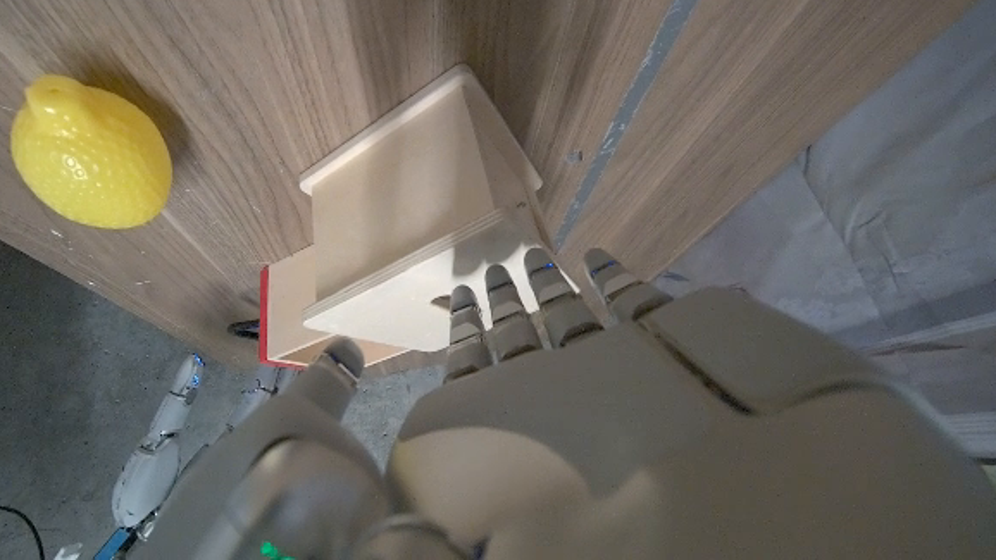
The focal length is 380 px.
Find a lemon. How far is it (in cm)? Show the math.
Location: (90, 152)
Endpoints: (70, 219), (113, 93)
Span in pixels = √((113 − 70)² + (219 − 93)²) = 133 px
Physical span ≈ 6.1 cm
Distance = focal length × physical span ÷ span in pixels = 380 × 6.1 ÷ 133 = 17.4 cm
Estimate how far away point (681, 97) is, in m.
0.299
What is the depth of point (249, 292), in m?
0.395
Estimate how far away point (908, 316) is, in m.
0.338
